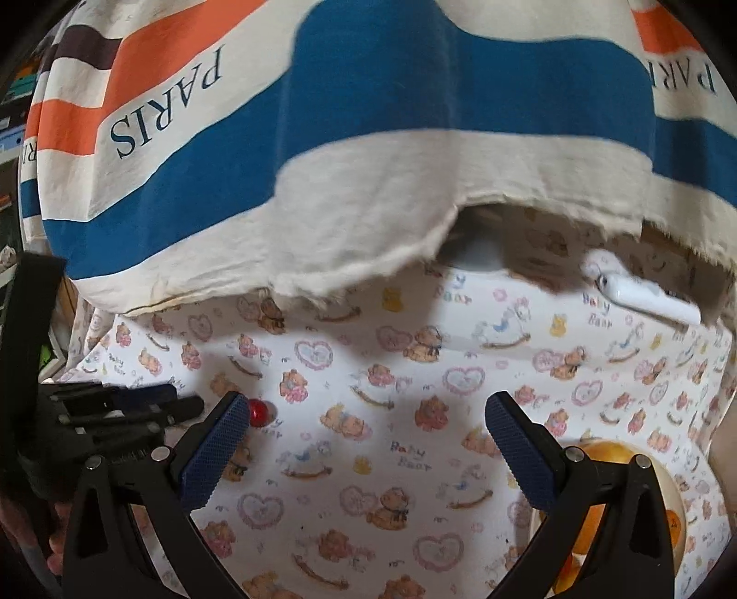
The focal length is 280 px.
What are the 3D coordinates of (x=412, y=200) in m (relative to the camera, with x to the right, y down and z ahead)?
(0.015, -0.037, 0.088)

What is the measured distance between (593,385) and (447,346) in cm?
15.9

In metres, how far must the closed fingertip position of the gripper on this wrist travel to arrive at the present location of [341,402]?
0.136

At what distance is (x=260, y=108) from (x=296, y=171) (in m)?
0.072

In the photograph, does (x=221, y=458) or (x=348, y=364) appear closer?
(x=221, y=458)

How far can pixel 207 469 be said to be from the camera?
0.067 metres

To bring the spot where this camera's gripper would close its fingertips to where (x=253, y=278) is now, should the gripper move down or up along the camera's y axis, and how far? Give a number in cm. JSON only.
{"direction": "up", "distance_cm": 5.4}

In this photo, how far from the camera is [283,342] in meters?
0.247

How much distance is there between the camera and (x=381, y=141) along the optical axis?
0.252ft

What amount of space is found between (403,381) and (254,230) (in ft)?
0.558

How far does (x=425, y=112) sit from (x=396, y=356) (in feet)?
0.600

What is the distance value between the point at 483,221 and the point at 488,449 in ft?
0.640

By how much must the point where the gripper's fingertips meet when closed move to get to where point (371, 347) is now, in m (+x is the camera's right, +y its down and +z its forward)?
(0.001, -0.007, 0.099)

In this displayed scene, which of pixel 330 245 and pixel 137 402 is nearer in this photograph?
pixel 330 245

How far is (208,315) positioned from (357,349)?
0.157m

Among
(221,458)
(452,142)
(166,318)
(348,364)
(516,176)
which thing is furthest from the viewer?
(166,318)

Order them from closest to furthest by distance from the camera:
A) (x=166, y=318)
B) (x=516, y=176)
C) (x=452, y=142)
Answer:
(x=452, y=142)
(x=516, y=176)
(x=166, y=318)

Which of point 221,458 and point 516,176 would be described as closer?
point 221,458

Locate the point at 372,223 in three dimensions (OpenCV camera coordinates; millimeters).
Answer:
(1, -28, 88)

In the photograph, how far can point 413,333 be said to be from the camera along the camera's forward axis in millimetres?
213

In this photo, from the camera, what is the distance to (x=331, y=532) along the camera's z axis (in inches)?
6.00

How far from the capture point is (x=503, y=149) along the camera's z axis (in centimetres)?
12.8

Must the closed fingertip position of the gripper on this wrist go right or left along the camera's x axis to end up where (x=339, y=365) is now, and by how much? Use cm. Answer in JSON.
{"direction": "left", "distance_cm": 2.6}

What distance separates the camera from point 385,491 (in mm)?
186

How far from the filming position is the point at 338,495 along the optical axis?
0.182 m

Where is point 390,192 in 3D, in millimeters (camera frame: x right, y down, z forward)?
(7, -37, 84)

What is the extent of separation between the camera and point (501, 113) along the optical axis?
0.115 metres
